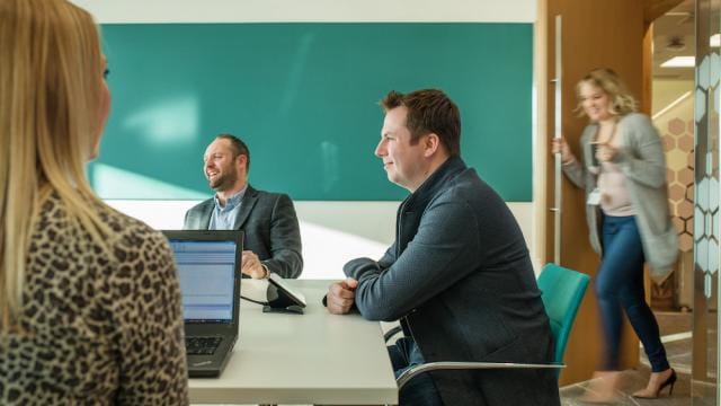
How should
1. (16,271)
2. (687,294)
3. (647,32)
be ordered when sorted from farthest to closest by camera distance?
(687,294) → (647,32) → (16,271)

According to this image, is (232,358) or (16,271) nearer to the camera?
(16,271)

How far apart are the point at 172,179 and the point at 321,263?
1122 millimetres

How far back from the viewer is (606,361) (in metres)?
3.76

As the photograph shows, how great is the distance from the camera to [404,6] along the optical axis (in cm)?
452

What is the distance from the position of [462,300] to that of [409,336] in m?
0.38

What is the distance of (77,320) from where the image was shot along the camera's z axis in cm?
74

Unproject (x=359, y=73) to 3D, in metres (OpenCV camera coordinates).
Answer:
(0.00, -0.84, 4.55)

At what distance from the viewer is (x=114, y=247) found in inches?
29.4

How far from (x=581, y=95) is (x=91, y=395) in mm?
3253

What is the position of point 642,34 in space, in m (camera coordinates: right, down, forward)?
(1.52, -0.91, 3.77)

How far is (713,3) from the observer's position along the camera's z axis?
276 centimetres

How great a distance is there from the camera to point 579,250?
3730 millimetres

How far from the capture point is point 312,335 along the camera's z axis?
1733mm

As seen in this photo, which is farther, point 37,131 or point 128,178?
point 128,178

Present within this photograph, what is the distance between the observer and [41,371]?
74 centimetres

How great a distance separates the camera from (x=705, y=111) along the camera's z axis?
2.82 meters

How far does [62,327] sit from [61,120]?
22cm

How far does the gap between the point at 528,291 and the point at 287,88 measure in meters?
3.00

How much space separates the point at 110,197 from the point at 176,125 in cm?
65

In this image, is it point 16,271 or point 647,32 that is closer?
point 16,271

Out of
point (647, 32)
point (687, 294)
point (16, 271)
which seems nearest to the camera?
point (16, 271)

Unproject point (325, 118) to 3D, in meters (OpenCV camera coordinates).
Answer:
(-0.23, -0.55, 4.57)
